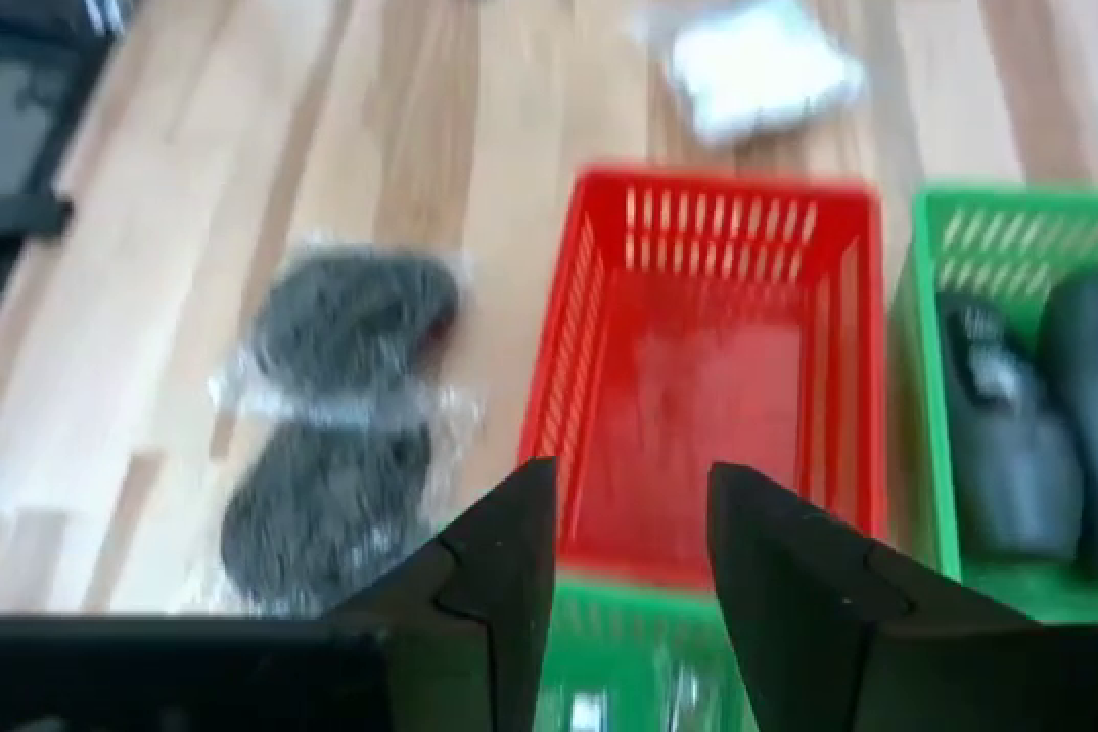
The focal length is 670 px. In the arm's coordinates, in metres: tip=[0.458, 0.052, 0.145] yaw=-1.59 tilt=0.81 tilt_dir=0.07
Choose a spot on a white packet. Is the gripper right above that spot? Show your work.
White packet: at (753, 64)
Spot straight below the gripper: (633, 576)
Offset right in the picture ≈ 0.066 m
Offset up in the picture ≈ 0.237 m
Picture right, in the arm's axes = (cos(yaw), sin(yaw)) = (cos(-1.59), sin(-1.59)) = (-0.019, -1.000)
Picture up, in the arm's axes = (-sin(yaw), cos(yaw)) = (1.000, -0.019)
Move = offset right · picture right + offset up · picture up = 0.066 · (-0.019, -1.000) + 0.237 · (1.000, -0.019) = (0.236, -0.071) m
Goal = tip + move = (0.458, 0.052) + (0.236, -0.071) = (0.694, -0.019) m
Distance to move = √(0.236² + (-0.071)²) = 0.246 m
Lined up (within 0.02 m)? 0.246 ≥ 0.02, so no
